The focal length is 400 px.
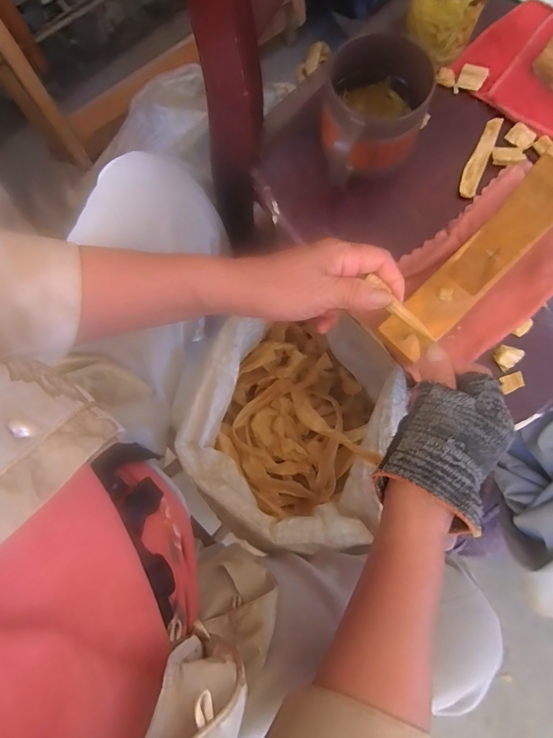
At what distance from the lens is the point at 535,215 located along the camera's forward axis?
0.830 feet

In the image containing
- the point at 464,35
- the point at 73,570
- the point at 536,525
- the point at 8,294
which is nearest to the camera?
the point at 73,570

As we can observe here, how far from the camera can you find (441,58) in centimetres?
41.9

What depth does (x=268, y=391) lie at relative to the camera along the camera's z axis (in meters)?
0.544

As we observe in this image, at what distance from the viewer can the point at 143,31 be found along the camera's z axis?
911mm

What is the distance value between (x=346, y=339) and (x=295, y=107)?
11.37 inches

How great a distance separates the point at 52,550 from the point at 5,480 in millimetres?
62

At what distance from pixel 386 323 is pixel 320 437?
24.8cm

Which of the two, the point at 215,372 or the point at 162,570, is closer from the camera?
the point at 162,570

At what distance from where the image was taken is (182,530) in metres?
0.353

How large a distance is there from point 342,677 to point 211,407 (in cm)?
25.7

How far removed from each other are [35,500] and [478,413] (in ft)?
0.811

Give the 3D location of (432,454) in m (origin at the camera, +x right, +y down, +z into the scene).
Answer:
(0.097, 0.053, 0.248)

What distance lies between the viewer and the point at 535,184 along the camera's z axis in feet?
0.778

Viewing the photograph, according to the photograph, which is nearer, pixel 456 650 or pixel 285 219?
pixel 456 650

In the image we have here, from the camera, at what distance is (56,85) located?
0.889m

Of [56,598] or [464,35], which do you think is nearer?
[56,598]

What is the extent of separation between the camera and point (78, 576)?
21.1 cm

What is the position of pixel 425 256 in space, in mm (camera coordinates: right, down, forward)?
(143, -108, 384)

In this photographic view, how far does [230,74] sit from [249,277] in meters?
0.172

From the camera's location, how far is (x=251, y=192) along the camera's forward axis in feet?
1.555

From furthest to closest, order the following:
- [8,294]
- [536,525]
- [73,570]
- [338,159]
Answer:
[536,525]
[338,159]
[8,294]
[73,570]

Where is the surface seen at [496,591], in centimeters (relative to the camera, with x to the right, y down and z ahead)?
(40.0, 40.4, 72.7)
